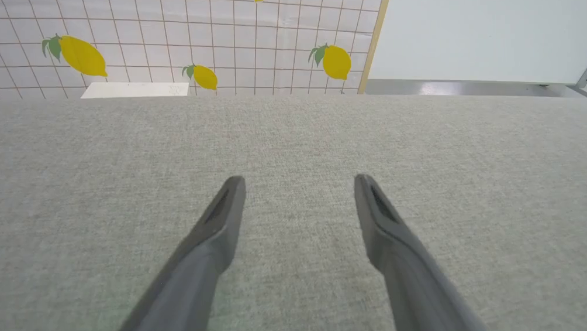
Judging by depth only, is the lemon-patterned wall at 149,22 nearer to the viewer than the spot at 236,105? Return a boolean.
false
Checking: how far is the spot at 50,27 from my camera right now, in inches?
22 in
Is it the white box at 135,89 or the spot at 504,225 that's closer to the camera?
the spot at 504,225
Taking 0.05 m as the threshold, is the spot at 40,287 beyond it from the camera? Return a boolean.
true
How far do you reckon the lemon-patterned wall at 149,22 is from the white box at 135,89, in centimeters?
15 cm
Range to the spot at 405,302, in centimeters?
8 cm
